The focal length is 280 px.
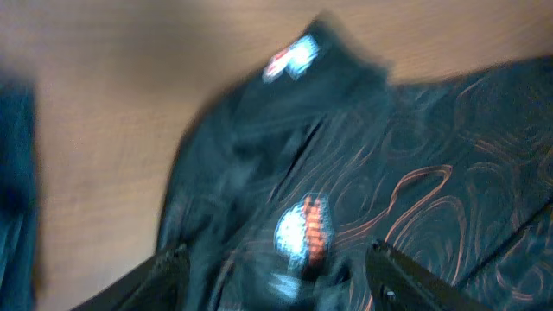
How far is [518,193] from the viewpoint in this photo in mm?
388

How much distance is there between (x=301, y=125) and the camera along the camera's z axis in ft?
0.986

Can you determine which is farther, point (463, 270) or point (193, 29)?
point (463, 270)

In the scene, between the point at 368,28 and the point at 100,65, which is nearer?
the point at 100,65

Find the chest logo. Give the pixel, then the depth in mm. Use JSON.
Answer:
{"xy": [301, 229], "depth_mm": 293}

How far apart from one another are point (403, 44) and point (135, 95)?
0.314m

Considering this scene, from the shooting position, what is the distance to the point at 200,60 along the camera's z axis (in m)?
0.276

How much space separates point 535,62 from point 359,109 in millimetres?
319

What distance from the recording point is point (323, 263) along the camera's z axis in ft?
0.971

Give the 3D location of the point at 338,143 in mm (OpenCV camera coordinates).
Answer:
(66, -13, 312)

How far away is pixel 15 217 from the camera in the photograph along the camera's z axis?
21.9cm

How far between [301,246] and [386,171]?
0.436 feet

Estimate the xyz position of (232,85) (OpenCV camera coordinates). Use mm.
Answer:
(-47, -71, 284)

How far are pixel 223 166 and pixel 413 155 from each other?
0.228 m

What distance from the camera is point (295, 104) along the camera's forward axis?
301 millimetres

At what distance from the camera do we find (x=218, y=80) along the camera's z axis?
0.280 m

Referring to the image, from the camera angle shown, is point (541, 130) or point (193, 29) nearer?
point (193, 29)

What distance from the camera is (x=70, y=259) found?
235 mm
